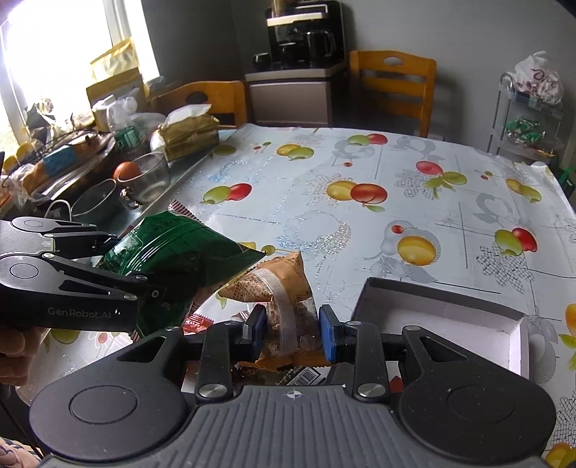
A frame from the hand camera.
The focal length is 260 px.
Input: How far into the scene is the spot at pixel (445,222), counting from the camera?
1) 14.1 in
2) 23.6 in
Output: 1) 14.1 in
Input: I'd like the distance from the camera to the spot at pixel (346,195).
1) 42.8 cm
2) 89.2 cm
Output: 1) 42.8 cm
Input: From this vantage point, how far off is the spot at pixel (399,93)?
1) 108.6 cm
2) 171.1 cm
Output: 1) 108.6 cm
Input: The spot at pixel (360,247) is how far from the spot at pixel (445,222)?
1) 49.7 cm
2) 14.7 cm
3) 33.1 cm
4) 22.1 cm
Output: 2) 14.7 cm
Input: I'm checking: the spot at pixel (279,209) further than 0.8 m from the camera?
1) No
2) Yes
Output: 1) No
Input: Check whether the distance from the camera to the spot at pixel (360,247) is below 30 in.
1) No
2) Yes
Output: 2) Yes
